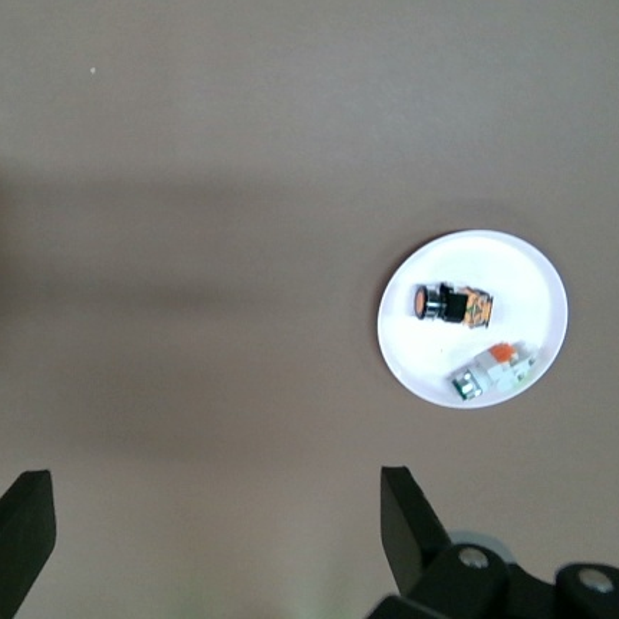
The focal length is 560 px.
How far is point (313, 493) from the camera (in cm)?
62.8
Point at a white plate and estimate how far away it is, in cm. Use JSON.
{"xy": [497, 263], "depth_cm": 54.6}
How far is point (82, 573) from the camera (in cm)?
67.7
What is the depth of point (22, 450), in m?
0.639
